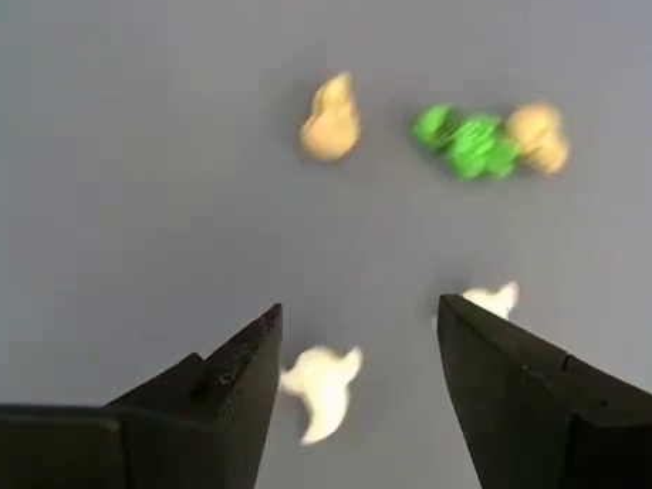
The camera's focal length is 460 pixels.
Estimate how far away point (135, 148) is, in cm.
13.0
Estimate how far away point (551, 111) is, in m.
0.164
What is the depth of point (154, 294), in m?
0.133
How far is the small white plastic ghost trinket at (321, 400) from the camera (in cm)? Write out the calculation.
Physical span ≈ 3.0 cm
Opposite edges: (321, 347), (321, 439)
Span in pixels = 439 - 347 = 92 px
Depth = focal length × physical span / span in pixels = 460 × 3.0 / 92 = 15.0 cm
